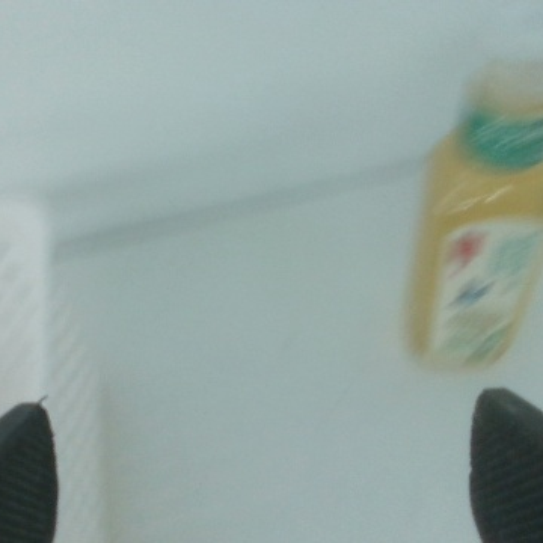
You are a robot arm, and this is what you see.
### Determine the lateral and vertical displacement of the end effector required to align it with the bottle at [498, 163] in the gripper's own frame. (in centimetres)
10.7 to the right, 1.0 up

### how much further does the gripper need to advance to be level with the bottle at [498, 163]
(in centimetres) Leave out the unit.
19.1

